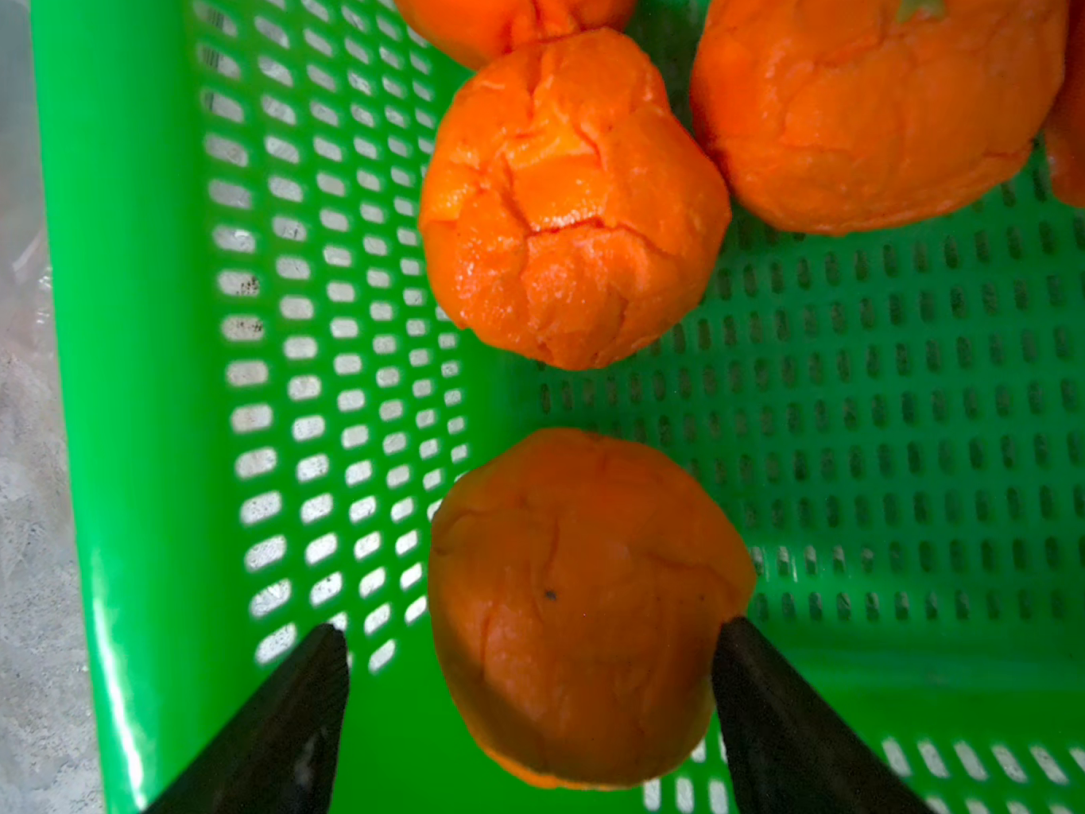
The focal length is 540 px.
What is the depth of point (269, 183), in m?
0.099
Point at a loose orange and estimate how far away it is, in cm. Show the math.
Location: (575, 598)
Edges: (431, 563), (714, 656)
Size in pixels = √((714 - 431)² + (656 - 563)²) = 298 px
Actual size ≈ 5.3 cm
Depth = focal length · actual size / size in pixels = 540 · 5.3 / 298 = 9.6 cm
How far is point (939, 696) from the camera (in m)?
0.126
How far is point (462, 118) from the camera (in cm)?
10.5
